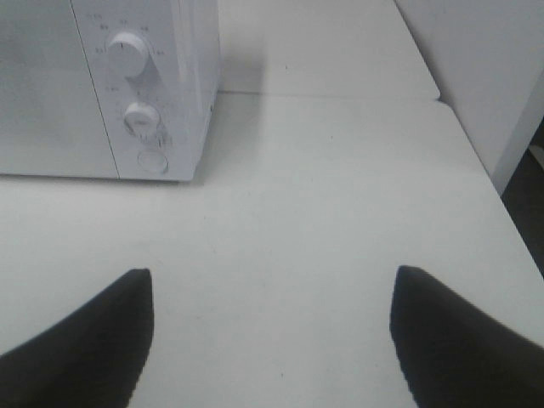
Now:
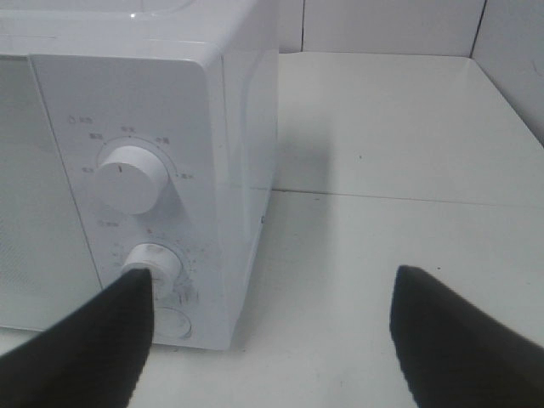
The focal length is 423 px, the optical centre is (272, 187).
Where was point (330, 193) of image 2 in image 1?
[262, 93]
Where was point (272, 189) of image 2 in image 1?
[218, 91]
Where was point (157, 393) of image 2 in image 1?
[148, 206]
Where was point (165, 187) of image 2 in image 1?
[148, 60]
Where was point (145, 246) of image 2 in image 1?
[136, 103]
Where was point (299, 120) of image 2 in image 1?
[239, 40]
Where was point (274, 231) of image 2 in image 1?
[220, 118]
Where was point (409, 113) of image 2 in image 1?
[328, 34]
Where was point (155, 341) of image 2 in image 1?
[144, 176]
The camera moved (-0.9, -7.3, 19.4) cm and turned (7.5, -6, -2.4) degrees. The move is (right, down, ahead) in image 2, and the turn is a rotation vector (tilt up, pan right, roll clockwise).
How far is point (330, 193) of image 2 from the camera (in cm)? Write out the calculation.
Match in image 1: (262, 93)
Lens distortion: small
With the camera's turn undone = (262, 93) rotated by (-7.5, 6, 2.4) degrees = (309, 150)
Parallax in y = 150 - 193 = -43 px
Pixels from centre = 150 - 187 = -37 px
Depth = (focal length × move down - pixels from centre × move ahead) / parallax = (423 × (-7.3) - (-37) × 19.4) / (-43) = (-3087.9 - (-717.8)) / (-43) = -2370.1 / (-43) = 55.1 cm
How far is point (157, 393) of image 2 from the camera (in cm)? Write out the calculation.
Match in image 1: (148, 206)
Lens distortion: small
With the camera's turn undone = (148, 206) rotated by (-7.5, 6, 2.4) degrees = (192, 257)
Parallax in y = 257 - 393 = -136 px
Pixels from centre = 257 - 187 = 70 px
Depth = (focal length × move down - pixels from centre × move ahead) / parallax = (423 × (-7.3) - 70 × 19.4) / (-136) = (-3087.9 - 1358) / (-136) = -4445.9 / (-136) = 32.7 cm
